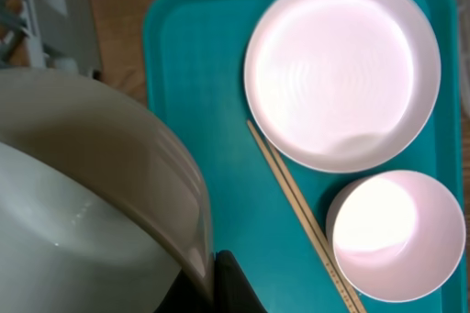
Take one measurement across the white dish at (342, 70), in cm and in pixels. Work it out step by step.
True size ≈ 18.5 cm
Edge pixels: (245, 82), (439, 82)
Size in the image = 439 - 245 = 194 px
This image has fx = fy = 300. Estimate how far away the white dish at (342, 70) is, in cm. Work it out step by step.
Depth = focal length * true size / size in the image = 300 * 18.5 / 194 = 28.6 cm
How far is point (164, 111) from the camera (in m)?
0.30
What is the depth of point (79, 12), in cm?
28.1
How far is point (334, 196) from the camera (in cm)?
30.9
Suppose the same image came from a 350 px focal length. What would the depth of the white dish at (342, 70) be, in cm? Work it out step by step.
Depth = focal length * true size / size in the image = 350 * 18.5 / 194 = 33.4 cm
